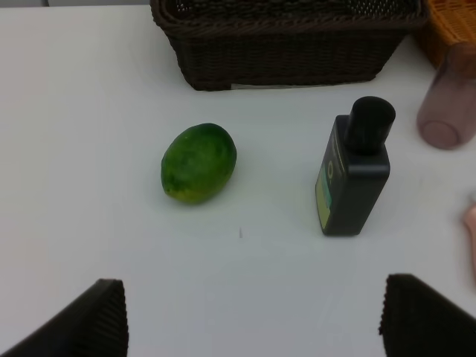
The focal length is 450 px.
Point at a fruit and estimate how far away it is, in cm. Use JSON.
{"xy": [198, 163], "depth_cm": 39.2}
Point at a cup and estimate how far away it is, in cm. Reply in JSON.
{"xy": [448, 100], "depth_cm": 45.5}
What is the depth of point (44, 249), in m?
0.404
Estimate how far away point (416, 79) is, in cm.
57.1
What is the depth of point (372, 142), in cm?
33.6
